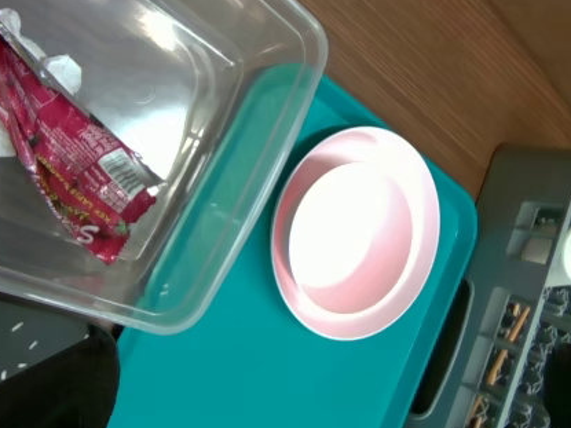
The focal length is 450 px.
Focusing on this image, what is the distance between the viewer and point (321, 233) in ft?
1.265

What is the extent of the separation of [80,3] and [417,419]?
0.464 m

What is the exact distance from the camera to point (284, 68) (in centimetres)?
27.7

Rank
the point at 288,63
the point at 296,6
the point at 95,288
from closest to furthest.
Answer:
the point at 296,6 < the point at 288,63 < the point at 95,288

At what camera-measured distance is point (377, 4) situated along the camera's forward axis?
0.392 m

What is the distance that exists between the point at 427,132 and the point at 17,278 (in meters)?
0.362

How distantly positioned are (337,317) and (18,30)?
30.0 centimetres

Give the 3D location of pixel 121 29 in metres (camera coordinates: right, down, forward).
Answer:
(-0.103, -0.117, 0.292)

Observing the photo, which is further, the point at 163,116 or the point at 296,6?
the point at 163,116

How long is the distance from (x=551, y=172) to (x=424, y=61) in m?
0.178

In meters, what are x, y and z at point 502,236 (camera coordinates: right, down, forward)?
(0.233, 0.024, 0.456)

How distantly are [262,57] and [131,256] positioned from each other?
161 millimetres

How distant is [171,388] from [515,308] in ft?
1.057

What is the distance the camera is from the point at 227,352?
359mm

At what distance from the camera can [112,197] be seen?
28.7 cm

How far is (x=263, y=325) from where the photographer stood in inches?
14.62

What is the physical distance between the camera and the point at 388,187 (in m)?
0.410

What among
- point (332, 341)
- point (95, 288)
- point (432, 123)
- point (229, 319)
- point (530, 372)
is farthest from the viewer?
point (530, 372)

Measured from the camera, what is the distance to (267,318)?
0.373m

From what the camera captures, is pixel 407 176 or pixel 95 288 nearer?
pixel 95 288

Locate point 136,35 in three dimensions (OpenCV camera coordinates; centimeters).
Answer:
(-9.5, -11.6, 29.7)

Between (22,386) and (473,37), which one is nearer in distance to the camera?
(22,386)

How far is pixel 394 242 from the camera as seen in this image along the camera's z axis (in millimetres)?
422
